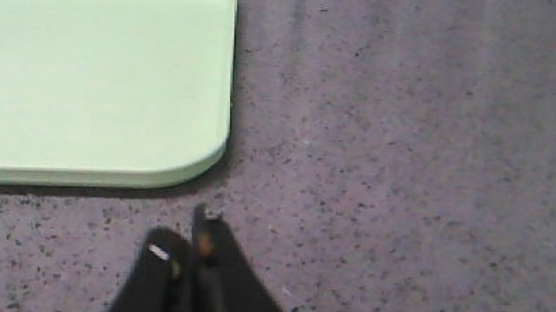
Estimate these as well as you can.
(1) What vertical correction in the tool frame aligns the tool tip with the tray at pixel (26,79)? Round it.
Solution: 6 centimeters down
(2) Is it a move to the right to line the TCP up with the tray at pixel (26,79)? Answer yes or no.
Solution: No
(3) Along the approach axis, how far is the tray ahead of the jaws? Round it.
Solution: 27 centimeters
